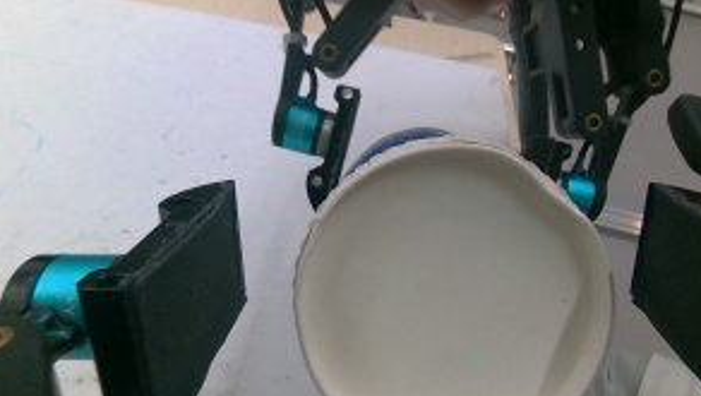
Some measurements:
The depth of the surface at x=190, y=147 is 34.6 centimeters.
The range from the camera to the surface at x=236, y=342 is 24.8 centimeters.
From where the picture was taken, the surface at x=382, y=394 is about 8.8 centimeters away.
